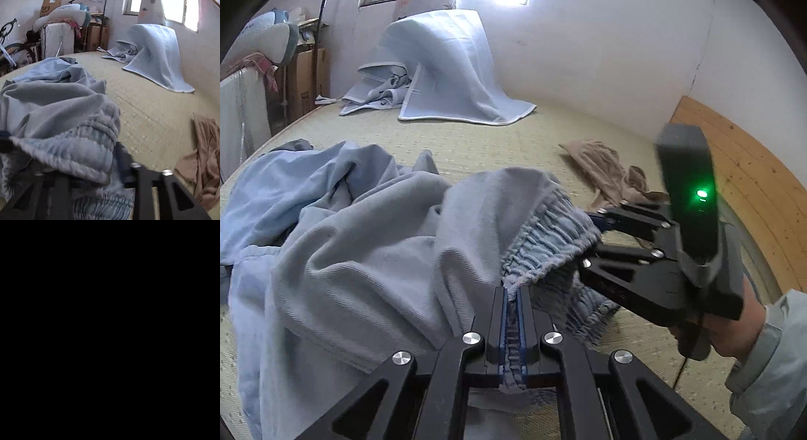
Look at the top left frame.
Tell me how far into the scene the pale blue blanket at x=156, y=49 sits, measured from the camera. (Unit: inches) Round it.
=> roughly 24 in
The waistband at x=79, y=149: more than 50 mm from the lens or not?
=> yes
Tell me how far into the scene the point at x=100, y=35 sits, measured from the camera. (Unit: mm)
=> roughly 1172 mm
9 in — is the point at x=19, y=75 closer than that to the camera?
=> no
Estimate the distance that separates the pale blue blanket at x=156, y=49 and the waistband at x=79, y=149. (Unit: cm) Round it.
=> roughly 78 cm
